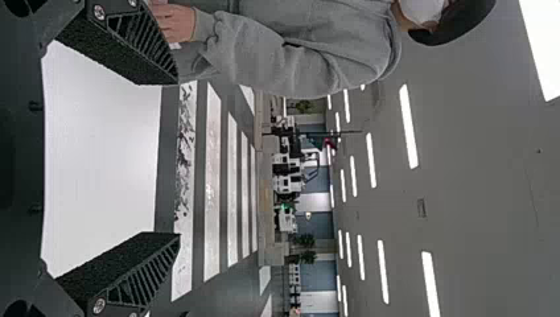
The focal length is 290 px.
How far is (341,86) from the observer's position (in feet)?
2.698

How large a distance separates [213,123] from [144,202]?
3.103 metres

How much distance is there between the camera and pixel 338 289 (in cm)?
1153.2

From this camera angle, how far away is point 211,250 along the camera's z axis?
10.604 feet

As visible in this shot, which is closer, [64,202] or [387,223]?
[64,202]

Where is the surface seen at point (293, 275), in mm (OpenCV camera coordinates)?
(396, 5018, 12145)

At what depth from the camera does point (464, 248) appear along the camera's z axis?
2.937m

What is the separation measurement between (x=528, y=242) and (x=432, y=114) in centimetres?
183.6

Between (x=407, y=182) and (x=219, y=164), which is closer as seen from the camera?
(x=219, y=164)

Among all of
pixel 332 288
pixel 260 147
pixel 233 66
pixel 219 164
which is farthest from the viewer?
pixel 332 288

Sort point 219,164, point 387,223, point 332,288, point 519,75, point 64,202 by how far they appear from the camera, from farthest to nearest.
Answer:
1. point 332,288
2. point 387,223
3. point 219,164
4. point 519,75
5. point 64,202

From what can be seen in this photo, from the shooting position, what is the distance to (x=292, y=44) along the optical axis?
0.773m

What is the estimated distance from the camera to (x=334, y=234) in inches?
470.23

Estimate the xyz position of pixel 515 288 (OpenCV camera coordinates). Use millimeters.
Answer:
(1820, 1036, 2241)

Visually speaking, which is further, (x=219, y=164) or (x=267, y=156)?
(x=267, y=156)

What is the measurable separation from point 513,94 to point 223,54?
2.425m

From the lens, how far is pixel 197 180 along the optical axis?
2913 mm

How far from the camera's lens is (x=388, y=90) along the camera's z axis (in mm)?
5140

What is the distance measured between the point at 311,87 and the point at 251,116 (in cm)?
568.3

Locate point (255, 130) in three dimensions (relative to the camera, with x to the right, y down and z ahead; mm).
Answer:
(-681, -639, 6770)

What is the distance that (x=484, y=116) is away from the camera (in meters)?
2.527

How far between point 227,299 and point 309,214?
846.8 cm

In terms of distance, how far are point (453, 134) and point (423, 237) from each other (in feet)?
5.335
